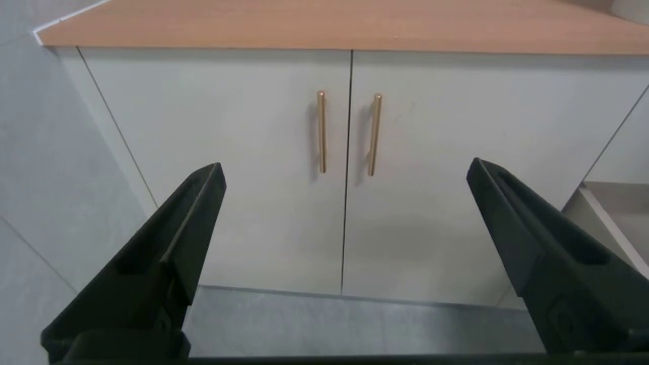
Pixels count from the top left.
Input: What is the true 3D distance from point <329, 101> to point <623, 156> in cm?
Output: Around 43.9 centimeters.
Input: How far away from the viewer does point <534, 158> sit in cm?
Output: I'd estimate 48.9 centimeters.
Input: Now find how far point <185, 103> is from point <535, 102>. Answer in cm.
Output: Estimated: 48.3 centimeters.
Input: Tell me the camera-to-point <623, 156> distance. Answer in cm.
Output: Roughly 47.4 centimeters.
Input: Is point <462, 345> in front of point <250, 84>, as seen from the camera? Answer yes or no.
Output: no
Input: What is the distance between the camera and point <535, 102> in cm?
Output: I'd estimate 42.6 centimeters.
